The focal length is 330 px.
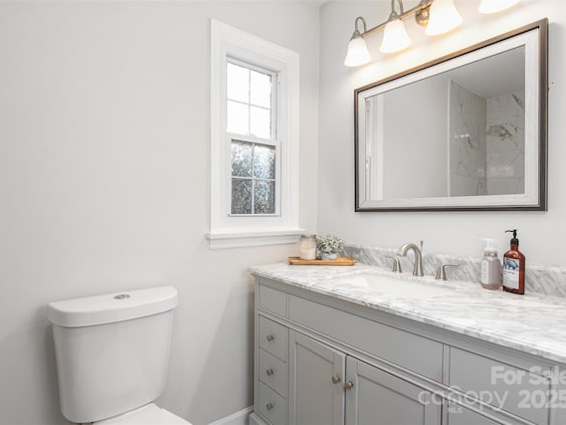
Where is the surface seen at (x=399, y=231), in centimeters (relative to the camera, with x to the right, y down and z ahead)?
(61, 10, 172)

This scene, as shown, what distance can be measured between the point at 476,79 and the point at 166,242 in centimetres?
158

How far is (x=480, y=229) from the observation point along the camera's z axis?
141 centimetres

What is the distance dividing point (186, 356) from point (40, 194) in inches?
39.2

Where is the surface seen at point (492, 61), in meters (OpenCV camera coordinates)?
(0.87, -0.63, 1.37)

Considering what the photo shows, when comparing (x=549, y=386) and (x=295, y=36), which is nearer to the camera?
(x=549, y=386)

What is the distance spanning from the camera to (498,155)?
136 cm

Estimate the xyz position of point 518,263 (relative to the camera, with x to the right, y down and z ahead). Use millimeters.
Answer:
(868, 187, 1220)

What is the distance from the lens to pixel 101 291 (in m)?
1.38

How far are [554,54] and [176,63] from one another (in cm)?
157

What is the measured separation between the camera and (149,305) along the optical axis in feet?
4.15

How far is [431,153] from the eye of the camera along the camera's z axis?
1598mm

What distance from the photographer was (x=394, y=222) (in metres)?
1.75

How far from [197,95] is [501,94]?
1.36 metres

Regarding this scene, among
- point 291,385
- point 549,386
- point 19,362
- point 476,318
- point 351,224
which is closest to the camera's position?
point 549,386

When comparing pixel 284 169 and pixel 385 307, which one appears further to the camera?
pixel 284 169

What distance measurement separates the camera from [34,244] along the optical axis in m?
1.23

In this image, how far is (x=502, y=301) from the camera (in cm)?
114

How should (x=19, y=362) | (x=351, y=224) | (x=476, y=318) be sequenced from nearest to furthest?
(x=476, y=318), (x=19, y=362), (x=351, y=224)

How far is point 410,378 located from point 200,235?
1118mm

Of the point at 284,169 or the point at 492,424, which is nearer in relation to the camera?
the point at 492,424

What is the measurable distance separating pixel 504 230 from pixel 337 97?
120 centimetres

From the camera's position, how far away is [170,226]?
1566 millimetres
